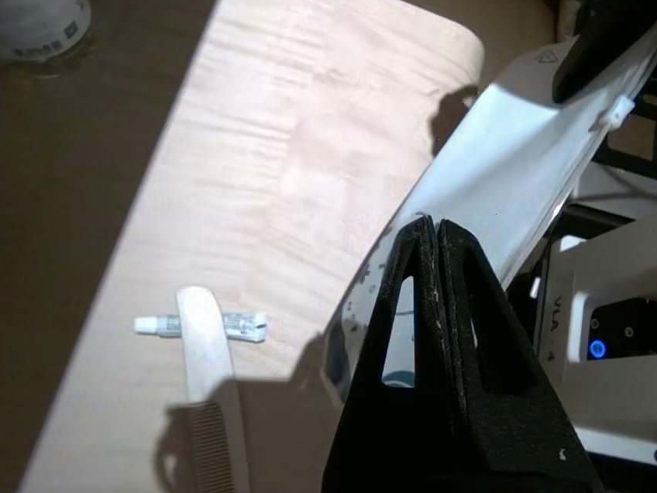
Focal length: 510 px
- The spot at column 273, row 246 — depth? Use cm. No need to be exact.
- 32 centimeters
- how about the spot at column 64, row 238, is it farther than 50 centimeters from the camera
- no
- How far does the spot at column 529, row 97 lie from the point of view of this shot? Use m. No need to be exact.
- 0.24 meters
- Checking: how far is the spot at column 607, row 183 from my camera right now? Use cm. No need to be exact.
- 47 centimeters
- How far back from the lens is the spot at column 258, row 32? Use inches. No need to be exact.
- 14 inches
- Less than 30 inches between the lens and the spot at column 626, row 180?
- yes
